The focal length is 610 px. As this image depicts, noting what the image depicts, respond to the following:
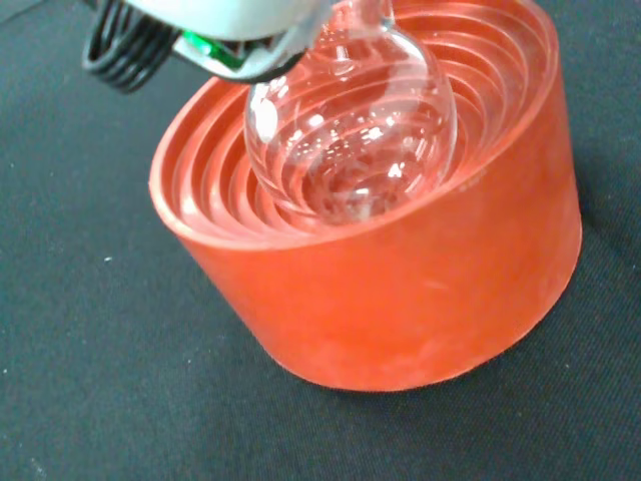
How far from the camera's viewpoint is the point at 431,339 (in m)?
0.127

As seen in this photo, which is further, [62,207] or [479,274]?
[62,207]

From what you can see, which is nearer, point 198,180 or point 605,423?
point 605,423

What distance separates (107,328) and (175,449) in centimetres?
5.5

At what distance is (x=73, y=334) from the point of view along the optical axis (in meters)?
0.196

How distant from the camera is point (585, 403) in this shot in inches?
4.98

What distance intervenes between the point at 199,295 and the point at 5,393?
66 millimetres

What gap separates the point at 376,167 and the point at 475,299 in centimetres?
3.8

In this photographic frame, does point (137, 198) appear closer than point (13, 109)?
Yes

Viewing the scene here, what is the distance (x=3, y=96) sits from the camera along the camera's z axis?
0.347 metres

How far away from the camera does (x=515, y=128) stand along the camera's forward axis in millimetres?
111

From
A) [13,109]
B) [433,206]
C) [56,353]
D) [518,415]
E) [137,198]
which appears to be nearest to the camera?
[433,206]

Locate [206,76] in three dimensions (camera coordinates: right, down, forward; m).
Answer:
(-0.053, -0.075, 0.279)

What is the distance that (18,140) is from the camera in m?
0.303

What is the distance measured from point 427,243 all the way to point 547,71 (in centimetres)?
4.1

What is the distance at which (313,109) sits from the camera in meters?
0.141

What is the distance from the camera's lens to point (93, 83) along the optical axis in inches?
12.47

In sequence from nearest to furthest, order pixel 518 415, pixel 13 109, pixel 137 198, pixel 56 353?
pixel 518 415, pixel 56 353, pixel 137 198, pixel 13 109

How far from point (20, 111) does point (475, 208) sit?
0.291 meters

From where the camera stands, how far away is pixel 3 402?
18.7 cm

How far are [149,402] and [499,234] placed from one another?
4.12 inches

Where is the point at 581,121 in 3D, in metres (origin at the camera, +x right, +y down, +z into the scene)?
(0.075, -0.035, 0.179)

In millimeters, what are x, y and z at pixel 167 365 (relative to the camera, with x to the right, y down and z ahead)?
(-44, 35, 173)
